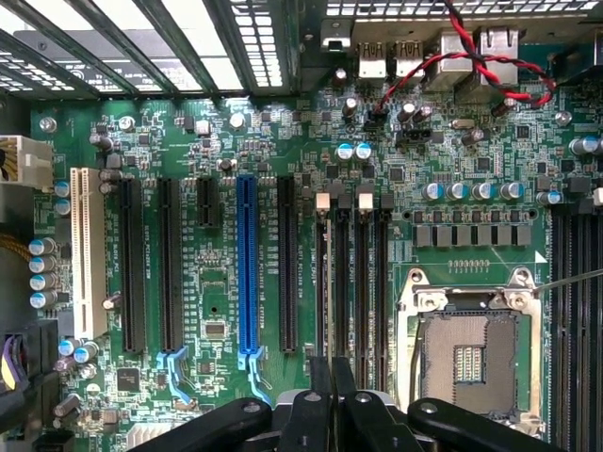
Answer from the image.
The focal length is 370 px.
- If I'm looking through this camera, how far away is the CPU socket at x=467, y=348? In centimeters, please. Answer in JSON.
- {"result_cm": 19.5}
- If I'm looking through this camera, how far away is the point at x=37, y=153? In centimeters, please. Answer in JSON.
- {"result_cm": 18.3}
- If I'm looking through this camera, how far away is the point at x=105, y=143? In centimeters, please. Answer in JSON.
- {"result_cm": 19.0}
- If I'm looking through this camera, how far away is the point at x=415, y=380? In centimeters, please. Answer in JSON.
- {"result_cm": 19.6}
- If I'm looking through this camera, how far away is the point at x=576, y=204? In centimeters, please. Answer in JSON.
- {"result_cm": 17.8}
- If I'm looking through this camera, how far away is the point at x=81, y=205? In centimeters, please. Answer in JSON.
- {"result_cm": 18.2}
